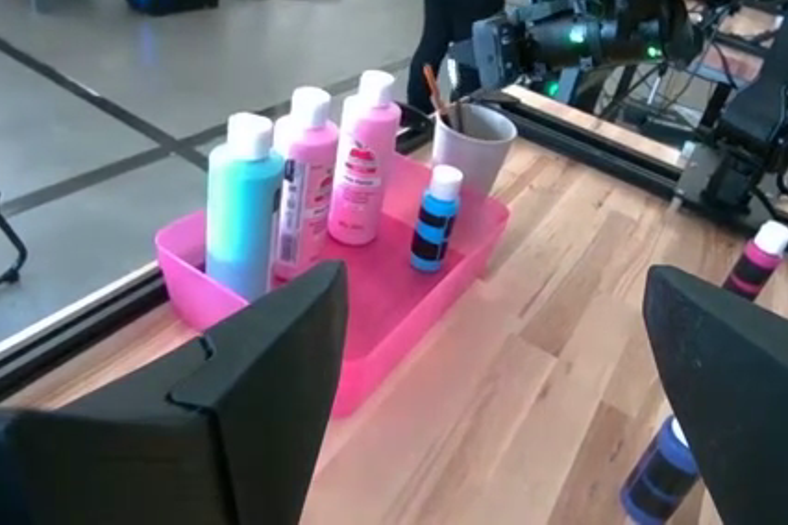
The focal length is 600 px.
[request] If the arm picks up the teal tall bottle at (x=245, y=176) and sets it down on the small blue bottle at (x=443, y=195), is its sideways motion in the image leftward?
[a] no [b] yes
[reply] [a] no
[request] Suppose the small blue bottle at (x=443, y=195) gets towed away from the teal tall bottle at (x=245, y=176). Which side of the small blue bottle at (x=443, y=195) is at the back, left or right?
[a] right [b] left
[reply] [b] left
